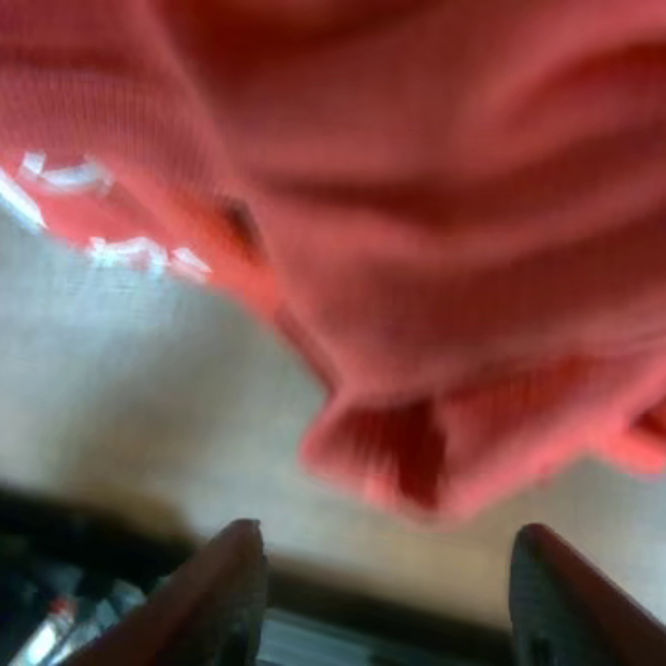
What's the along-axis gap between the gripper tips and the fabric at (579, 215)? 0.021 meters.
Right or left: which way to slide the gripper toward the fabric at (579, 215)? Right.
